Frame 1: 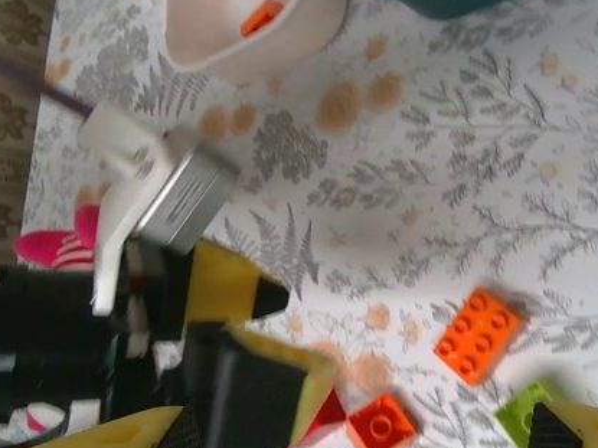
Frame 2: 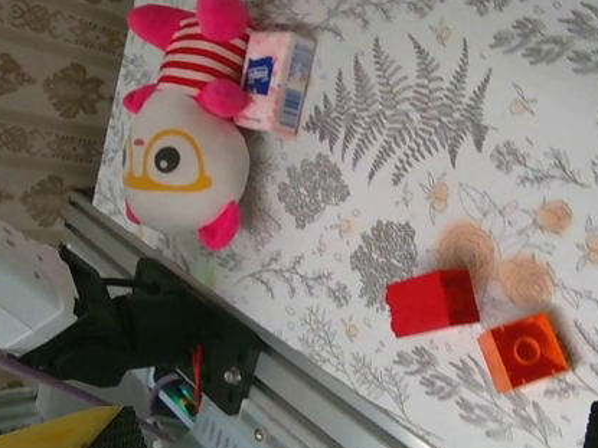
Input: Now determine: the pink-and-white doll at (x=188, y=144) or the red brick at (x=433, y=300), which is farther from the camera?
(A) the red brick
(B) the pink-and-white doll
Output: B
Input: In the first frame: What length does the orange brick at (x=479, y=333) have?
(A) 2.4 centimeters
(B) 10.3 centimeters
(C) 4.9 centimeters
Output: C
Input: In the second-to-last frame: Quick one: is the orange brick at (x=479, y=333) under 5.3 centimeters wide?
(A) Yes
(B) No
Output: A
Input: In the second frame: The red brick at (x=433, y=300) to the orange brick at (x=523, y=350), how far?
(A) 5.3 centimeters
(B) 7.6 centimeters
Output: A
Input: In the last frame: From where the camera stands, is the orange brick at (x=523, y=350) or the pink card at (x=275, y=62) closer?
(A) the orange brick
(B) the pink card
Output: A
